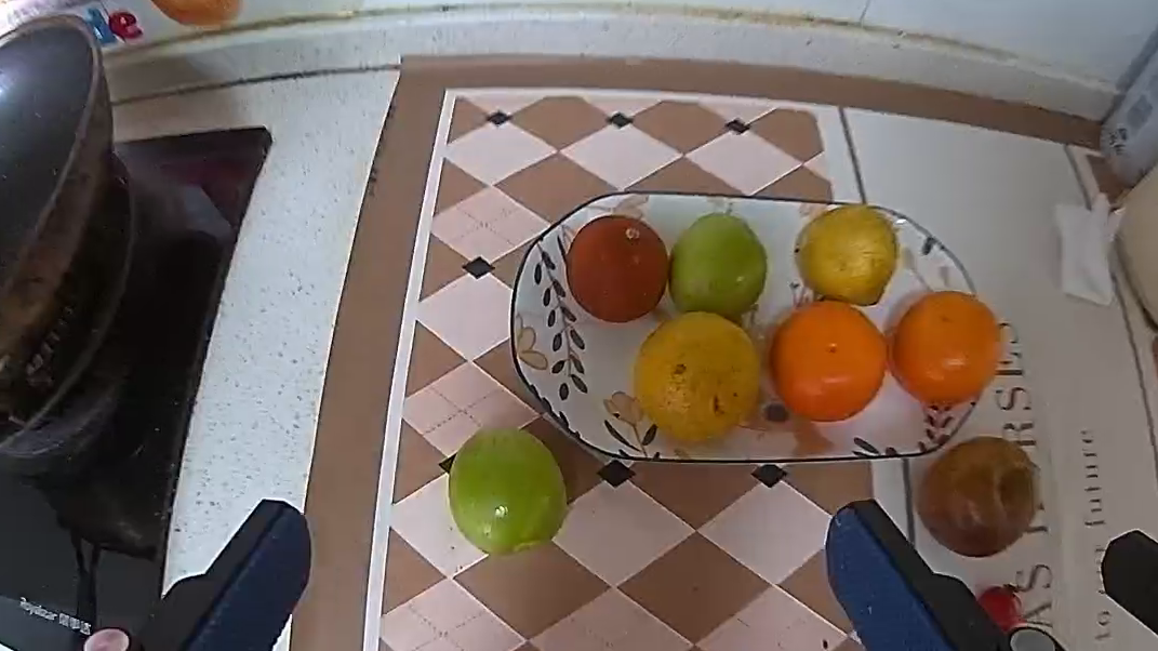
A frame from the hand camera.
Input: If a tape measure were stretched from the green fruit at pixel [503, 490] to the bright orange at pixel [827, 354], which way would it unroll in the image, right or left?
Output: Right.
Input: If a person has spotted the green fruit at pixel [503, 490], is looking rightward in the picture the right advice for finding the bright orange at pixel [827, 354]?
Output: Yes.
